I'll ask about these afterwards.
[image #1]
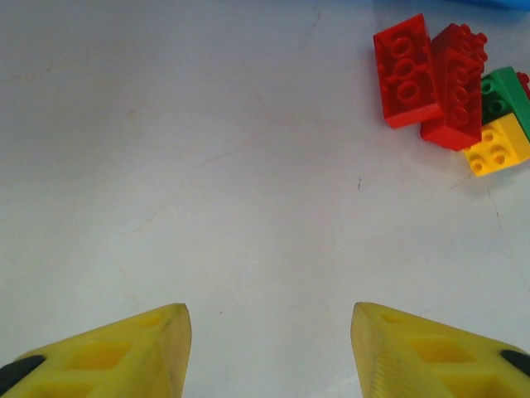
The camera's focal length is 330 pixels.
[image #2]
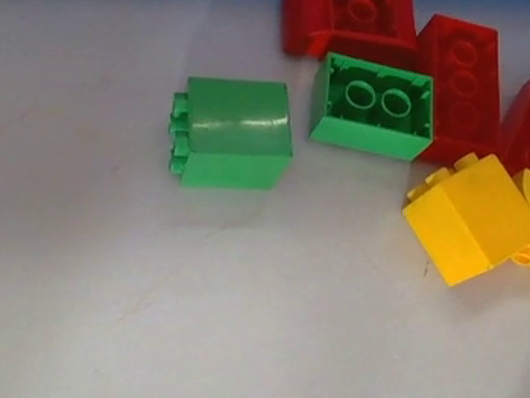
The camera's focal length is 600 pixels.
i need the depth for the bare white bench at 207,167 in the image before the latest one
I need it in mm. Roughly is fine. 171 mm
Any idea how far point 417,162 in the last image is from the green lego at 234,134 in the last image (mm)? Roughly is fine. 96 mm
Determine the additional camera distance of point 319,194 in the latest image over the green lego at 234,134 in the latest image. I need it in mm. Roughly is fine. 36 mm
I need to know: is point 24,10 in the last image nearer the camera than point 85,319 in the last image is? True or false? false
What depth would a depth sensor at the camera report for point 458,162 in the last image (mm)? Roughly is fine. 248 mm
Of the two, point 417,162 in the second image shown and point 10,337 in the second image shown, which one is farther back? point 417,162 in the second image shown
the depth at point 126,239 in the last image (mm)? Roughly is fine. 227 mm
